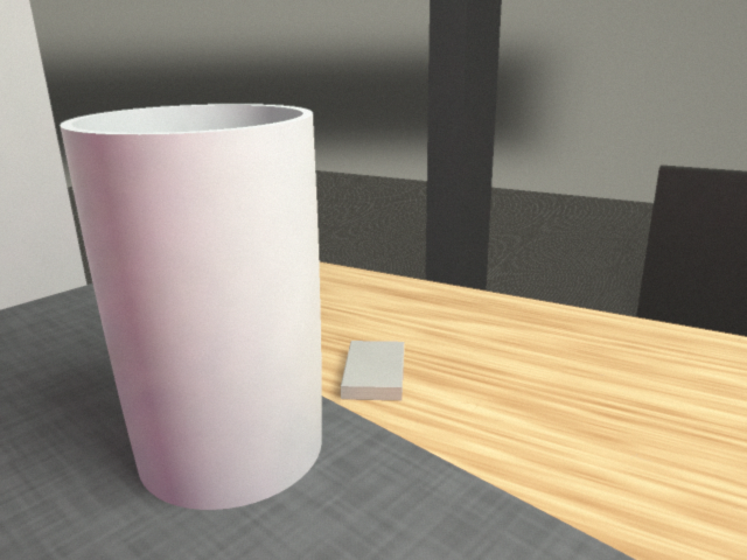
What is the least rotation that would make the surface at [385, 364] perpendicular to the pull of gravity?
0°

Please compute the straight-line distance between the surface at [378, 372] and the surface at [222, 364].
5.7 inches

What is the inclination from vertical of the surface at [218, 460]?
2°

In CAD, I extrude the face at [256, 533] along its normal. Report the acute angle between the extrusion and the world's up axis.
0°

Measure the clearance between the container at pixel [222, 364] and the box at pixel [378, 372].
0.9 inches

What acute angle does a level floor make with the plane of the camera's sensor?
68°

